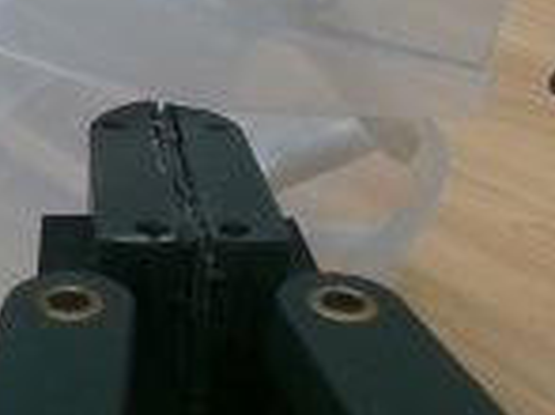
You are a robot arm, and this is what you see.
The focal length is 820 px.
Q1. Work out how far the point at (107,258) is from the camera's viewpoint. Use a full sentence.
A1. The z-distance from the camera to the point at (107,258) is 8.4 cm.

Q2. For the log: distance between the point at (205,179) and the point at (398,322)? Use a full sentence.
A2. The estimated distance from the point at (398,322) to the point at (205,179) is 3.1 cm.

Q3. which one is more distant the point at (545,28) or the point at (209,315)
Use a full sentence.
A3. Comparing the point at (545,28) with the point at (209,315), the object at greater depth is the point at (545,28).

